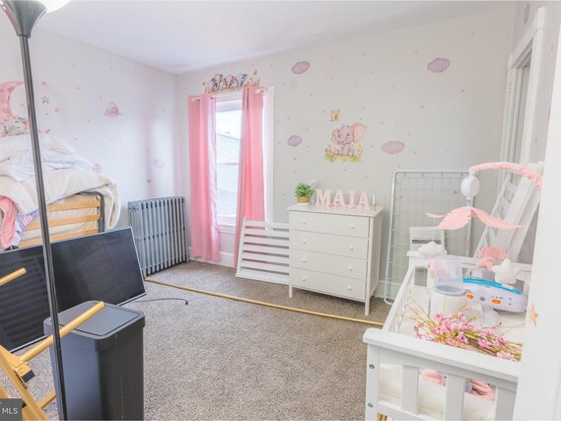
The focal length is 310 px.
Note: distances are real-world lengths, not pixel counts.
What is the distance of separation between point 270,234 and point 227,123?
1.40 m

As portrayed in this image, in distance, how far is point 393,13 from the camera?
2.35 m

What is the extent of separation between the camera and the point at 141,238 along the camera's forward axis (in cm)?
328

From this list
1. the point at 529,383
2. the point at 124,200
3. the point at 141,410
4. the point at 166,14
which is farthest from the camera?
the point at 124,200

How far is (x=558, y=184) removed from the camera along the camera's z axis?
0.40 meters

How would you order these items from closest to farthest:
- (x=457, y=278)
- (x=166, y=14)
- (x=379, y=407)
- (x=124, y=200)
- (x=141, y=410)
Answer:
(x=379, y=407) → (x=457, y=278) → (x=141, y=410) → (x=166, y=14) → (x=124, y=200)

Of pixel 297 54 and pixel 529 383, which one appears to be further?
pixel 297 54

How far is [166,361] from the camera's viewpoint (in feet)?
6.29

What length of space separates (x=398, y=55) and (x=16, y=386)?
3.08m

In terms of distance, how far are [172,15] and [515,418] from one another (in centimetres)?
275

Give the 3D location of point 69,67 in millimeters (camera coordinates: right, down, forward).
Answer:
(-1863, -1261, 2697)

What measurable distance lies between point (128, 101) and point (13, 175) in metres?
1.54

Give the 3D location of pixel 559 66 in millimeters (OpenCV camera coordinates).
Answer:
(359, -186, 418)

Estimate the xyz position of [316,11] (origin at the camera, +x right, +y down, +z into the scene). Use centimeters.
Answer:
(26, -144, 228)

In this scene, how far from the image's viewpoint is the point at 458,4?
224cm

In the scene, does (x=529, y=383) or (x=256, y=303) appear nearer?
(x=529, y=383)

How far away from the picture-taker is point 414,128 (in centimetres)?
269

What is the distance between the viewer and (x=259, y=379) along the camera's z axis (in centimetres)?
179

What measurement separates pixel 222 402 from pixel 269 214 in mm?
2068

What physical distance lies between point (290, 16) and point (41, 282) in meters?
2.64

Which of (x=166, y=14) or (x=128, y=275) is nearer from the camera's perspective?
(x=166, y=14)

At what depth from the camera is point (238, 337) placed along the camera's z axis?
2195 millimetres

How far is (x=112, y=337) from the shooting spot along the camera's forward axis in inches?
46.8
